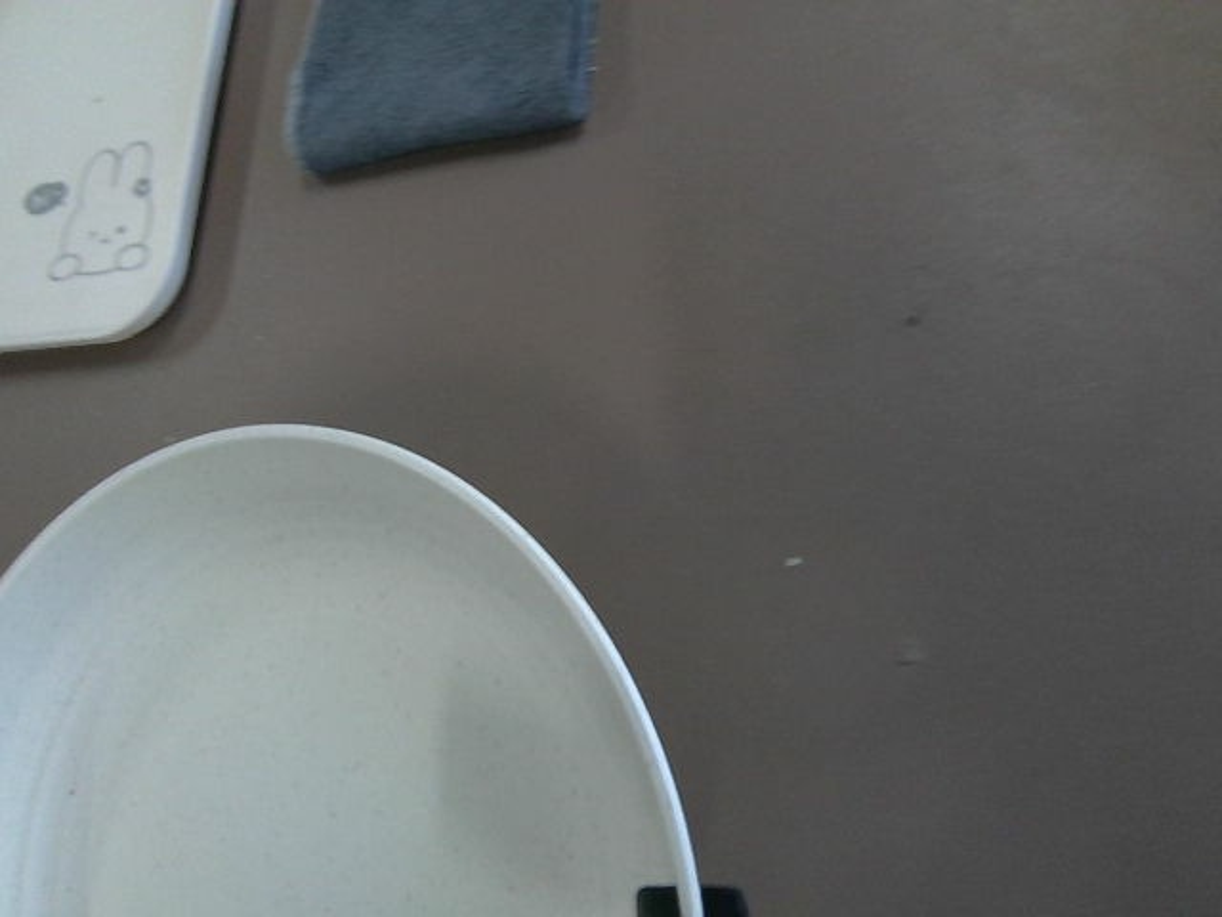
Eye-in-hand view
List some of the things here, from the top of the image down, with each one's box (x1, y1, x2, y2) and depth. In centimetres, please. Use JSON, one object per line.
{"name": "white cutting board", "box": [0, 0, 233, 352], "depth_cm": 41.0}
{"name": "blue gray cloth", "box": [286, 0, 598, 174], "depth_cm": 33.8}

